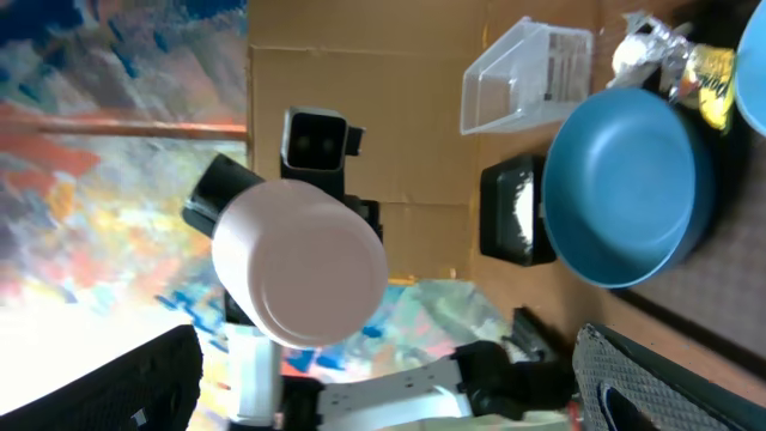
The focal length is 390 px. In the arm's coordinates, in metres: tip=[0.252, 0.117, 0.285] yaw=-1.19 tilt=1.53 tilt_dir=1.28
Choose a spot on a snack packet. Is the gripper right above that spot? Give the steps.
Snack packet: at (706, 89)
Going straight down, the gripper lands: right of the picture
Error right in the picture ≈ -0.153 m
Error up in the picture ≈ 0.178 m
Picture right, in the arm's axes = (cos(yaw), sin(yaw)) = (cos(-1.19), sin(-1.19)) = (0.372, -0.928)
Picture up, in the arm's axes = (-sin(yaw), cos(yaw)) = (0.928, 0.372)
Move = error right × picture right + error up × picture up = -0.153 × (0.372, -0.928) + 0.178 × (0.928, 0.372) = (0.108, 0.208) m
Target = tip + move = (0.252, 0.117) + (0.108, 0.208) = (0.360, 0.325) m
Distance to move = √(0.108² + 0.208²) = 0.234 m
Lined up (within 0.02 m)? 0.234 ≥ 0.02, so no
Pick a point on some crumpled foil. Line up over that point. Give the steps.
Crumpled foil: at (648, 48)
Going straight down, the gripper lands: right of the picture
Error right in the picture ≈ -0.213 m
Error up in the picture ≈ 0.262 m
Picture right, in the arm's axes = (cos(yaw), sin(yaw)) = (cos(-1.19), sin(-1.19)) = (0.372, -0.928)
Picture up, in the arm's axes = (-sin(yaw), cos(yaw)) = (0.928, 0.372)
Move = error right × picture right + error up × picture up = -0.213 × (0.372, -0.928) + 0.262 × (0.928, 0.372) = (0.164, 0.295) m
Target = tip + move = (0.252, 0.117) + (0.164, 0.295) = (0.416, 0.412) m
Distance to move = √(0.164² + 0.295²) = 0.338 m
Lined up before the move (within 0.02 m)? 0.338 ≥ 0.02, so no
